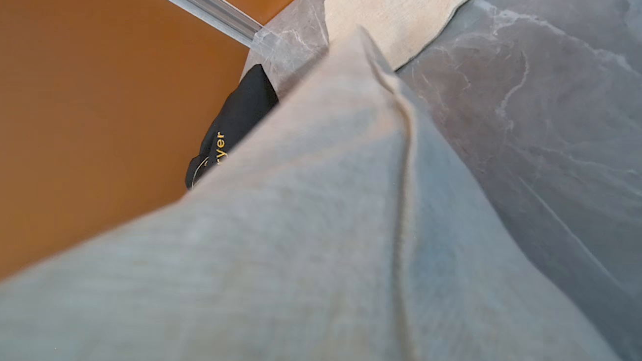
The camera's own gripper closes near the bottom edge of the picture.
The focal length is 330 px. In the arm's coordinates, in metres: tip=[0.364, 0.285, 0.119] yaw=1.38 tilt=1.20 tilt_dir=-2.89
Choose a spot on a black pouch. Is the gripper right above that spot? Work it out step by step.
Black pouch: at (249, 103)
Spot straight below the gripper: (524, 356)
Offset right in the picture ≈ -0.204 m
Offset up in the picture ≈ 0.218 m
Picture right, in the arm's axes = (cos(yaw), sin(yaw)) = (cos(1.38), sin(1.38)) = (0.190, 0.982)
Picture up, in the arm's axes = (-sin(yaw), cos(yaw)) = (-0.982, 0.190)
Move = offset right × picture right + offset up × picture up = -0.204 × (0.190, 0.982) + 0.218 × (-0.982, 0.190) = (-0.253, -0.159) m
Target = tip + move = (0.364, 0.285) + (-0.253, -0.159) = (0.111, 0.126) m
Distance to move = √((-0.253)² + (-0.159)²) = 0.299 m
Lined up (within 0.02 m)? 0.299 ≥ 0.02, so no
